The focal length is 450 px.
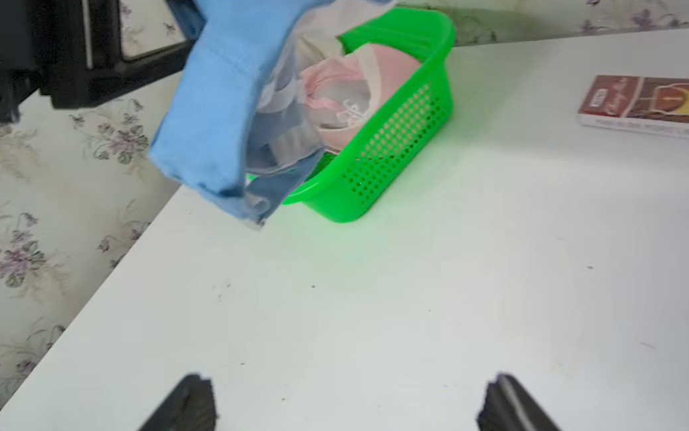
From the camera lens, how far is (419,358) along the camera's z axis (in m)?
0.380

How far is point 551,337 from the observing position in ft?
1.096

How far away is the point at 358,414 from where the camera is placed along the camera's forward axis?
38.3cm

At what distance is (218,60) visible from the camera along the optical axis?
0.468 ft

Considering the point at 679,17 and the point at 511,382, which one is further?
the point at 679,17

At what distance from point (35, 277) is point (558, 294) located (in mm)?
757

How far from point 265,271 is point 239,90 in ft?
1.361

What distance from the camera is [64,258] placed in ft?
2.470

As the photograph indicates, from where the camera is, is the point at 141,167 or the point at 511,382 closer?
the point at 511,382

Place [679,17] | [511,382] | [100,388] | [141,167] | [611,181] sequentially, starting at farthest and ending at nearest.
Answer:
[141,167] → [100,388] → [679,17] → [611,181] → [511,382]

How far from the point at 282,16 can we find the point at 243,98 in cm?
2.8

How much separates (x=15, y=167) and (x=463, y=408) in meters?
0.708

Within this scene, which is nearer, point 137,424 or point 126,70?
point 126,70

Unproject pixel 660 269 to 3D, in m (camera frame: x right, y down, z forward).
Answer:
(0.216, 0.031, 0.318)

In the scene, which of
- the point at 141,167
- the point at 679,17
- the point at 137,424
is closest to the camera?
the point at 679,17

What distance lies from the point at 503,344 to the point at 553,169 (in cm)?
15.5

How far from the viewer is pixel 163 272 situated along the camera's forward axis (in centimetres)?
66.6

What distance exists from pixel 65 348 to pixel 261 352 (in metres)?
0.400

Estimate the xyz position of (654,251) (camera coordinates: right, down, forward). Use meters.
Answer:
(0.218, 0.020, 0.325)

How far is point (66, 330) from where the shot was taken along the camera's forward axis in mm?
719

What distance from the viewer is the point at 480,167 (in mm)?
450

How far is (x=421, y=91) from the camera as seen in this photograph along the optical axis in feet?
1.488

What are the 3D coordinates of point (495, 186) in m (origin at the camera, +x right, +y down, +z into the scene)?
(0.143, -0.029, 0.428)
